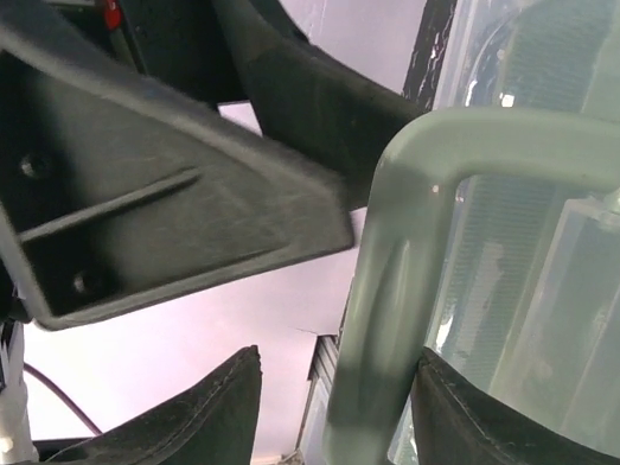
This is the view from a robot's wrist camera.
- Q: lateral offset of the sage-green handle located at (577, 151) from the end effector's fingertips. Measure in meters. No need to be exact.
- right 0.05 meters
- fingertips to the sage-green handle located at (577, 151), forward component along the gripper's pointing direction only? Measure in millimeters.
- 12 millimeters
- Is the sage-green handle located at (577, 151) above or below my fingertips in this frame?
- above
